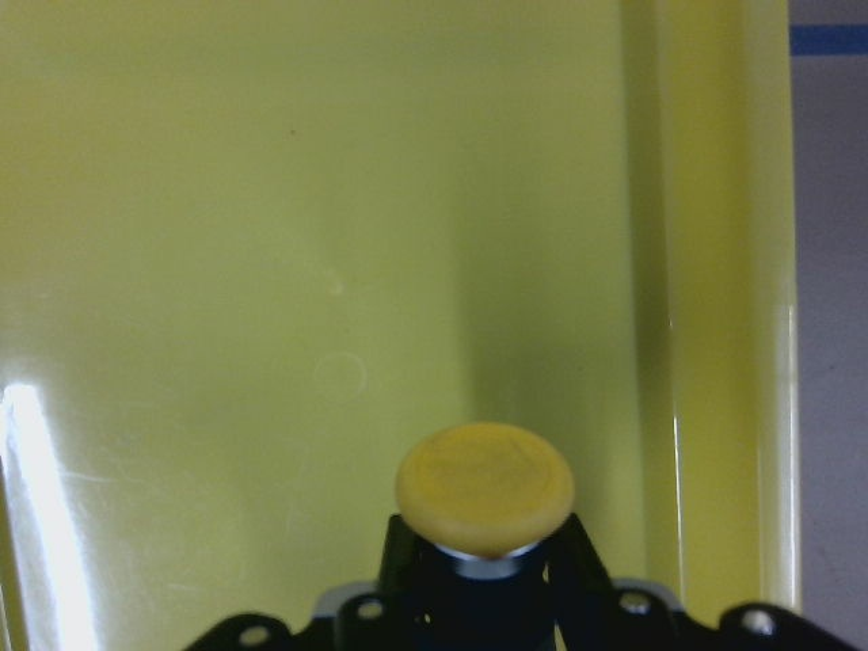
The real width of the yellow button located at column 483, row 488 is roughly thirty-nine millimetres.
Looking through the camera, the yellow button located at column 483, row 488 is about one hundred thirty-seven millimetres away.
